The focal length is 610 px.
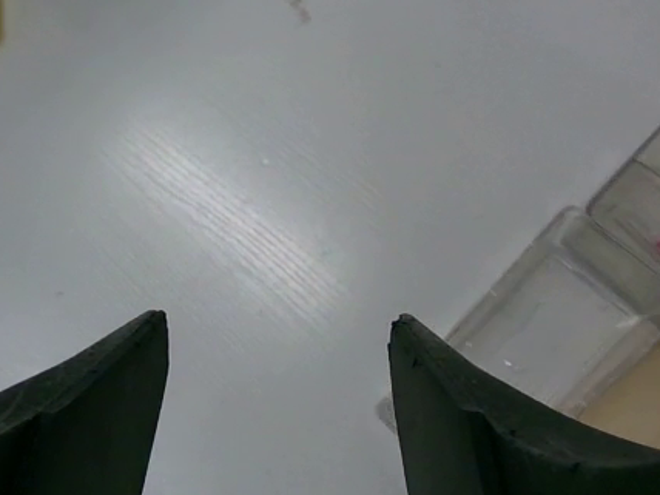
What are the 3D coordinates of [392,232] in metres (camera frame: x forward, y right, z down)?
(0.412, 0.042, -0.010)

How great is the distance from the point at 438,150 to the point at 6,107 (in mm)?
336

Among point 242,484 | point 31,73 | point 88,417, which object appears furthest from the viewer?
point 31,73

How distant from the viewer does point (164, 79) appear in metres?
0.454

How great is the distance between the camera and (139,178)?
0.440m

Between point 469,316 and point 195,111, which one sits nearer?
point 469,316

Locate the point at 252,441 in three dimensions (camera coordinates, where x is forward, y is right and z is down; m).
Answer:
(0.395, -0.051, 0.128)

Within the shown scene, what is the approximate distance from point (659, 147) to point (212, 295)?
31.3 cm

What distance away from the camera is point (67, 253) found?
1.427ft

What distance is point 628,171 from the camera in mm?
402

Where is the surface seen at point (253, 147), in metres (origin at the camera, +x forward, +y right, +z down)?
(0.435, -0.055, -0.072)

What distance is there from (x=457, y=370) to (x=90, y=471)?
63 mm

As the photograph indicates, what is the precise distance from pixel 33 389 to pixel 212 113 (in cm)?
37.4

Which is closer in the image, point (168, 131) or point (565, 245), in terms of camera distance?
point (565, 245)

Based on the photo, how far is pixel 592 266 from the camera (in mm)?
392

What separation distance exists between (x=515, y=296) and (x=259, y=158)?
0.651 ft

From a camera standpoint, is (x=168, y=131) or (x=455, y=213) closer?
(x=455, y=213)

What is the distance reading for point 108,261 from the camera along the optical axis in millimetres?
430

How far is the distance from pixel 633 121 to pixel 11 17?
1.570 feet

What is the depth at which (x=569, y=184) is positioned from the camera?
1.331ft

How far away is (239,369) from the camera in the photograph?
405mm

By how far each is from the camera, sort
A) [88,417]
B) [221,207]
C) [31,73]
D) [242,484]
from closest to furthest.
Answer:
1. [88,417]
2. [242,484]
3. [221,207]
4. [31,73]

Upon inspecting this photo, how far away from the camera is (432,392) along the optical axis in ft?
0.327
